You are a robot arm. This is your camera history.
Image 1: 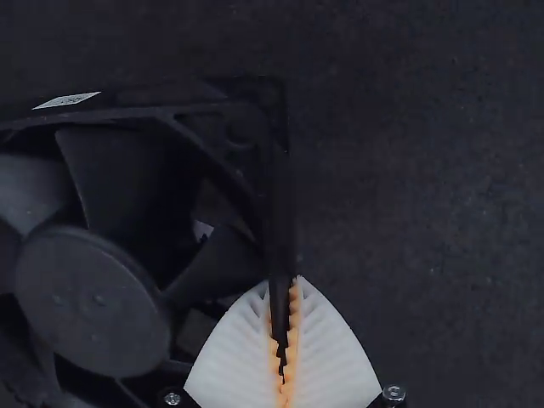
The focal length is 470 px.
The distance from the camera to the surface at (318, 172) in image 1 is 7.0 in.
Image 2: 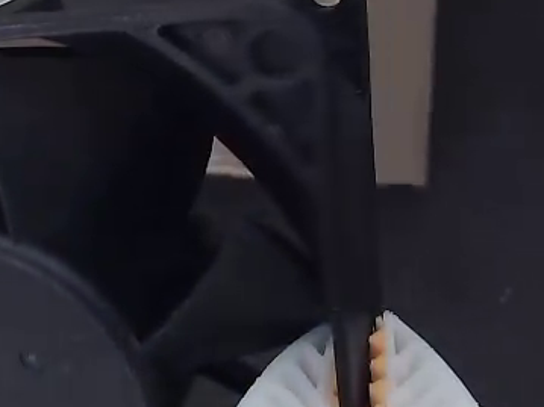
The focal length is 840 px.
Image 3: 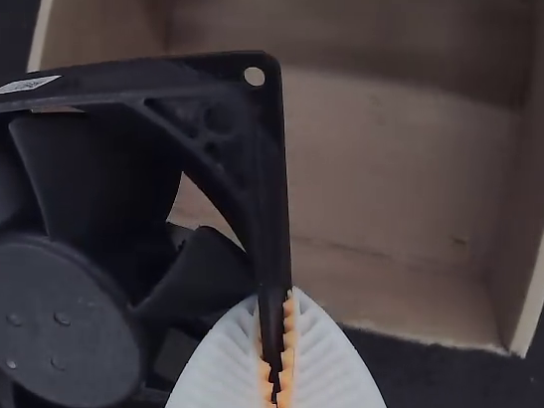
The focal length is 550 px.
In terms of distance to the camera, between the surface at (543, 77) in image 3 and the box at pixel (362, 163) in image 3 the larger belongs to the box at pixel (362, 163) in image 3.
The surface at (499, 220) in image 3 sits 8.3 in from the camera.
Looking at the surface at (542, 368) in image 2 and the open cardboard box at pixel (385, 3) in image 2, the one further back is the surface at (542, 368) in image 2.
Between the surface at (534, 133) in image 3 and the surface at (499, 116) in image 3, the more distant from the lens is the surface at (499, 116) in image 3.
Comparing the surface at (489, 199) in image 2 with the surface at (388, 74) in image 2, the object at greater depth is the surface at (489, 199) in image 2.
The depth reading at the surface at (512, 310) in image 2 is 12.1 in.
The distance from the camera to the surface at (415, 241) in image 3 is 8.9 in.
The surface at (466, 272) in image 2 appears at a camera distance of 12.4 in.
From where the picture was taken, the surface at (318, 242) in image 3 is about 9.4 in away.
